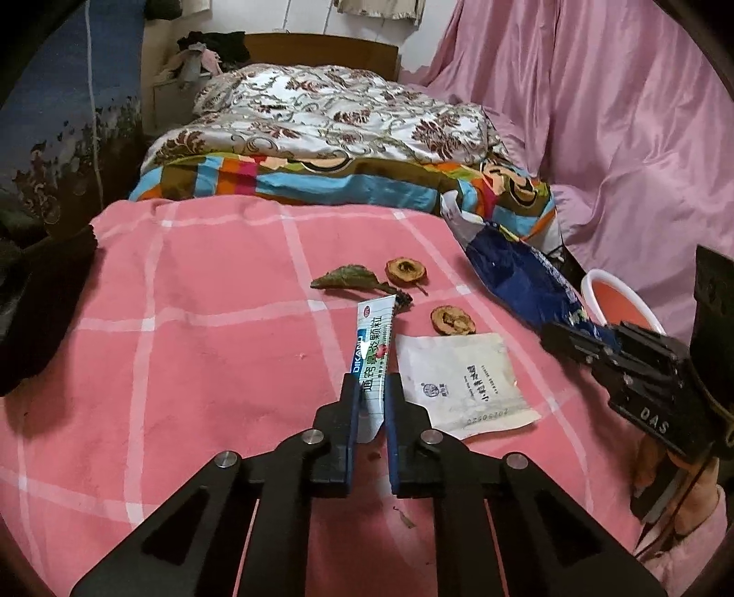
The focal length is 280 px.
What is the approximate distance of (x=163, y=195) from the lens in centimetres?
36.7

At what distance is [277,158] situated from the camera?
53.9cm

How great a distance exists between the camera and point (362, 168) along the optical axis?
51.9cm

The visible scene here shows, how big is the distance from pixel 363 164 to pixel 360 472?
554mm

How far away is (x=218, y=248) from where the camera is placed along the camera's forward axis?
0.574 ft

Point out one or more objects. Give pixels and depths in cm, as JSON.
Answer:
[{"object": "leaf", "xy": [349, 278], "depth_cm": 17.0}, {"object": "white packet", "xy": [459, 381], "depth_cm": 13.2}]

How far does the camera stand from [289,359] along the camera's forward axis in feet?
0.434

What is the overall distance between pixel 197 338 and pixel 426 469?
0.124 meters

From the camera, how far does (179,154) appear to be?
450 mm

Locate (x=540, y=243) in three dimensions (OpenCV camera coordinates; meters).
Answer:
(0.525, -0.202, 0.725)

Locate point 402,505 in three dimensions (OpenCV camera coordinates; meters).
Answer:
(0.014, 0.080, 0.094)

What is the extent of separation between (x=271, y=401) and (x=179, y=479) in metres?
0.057

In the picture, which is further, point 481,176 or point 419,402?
point 481,176

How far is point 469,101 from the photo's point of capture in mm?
1146

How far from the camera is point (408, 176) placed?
0.559 metres

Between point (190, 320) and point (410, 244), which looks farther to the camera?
point (410, 244)

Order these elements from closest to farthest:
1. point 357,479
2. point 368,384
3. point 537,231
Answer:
1. point 357,479
2. point 368,384
3. point 537,231

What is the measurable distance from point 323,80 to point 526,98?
0.901 metres
